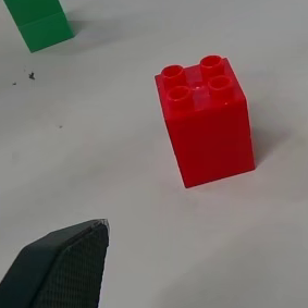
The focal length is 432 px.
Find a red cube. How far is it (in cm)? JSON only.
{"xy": [207, 121], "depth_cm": 15.6}
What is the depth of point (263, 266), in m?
0.141
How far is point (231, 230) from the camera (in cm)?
15.3
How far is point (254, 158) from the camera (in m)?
0.176
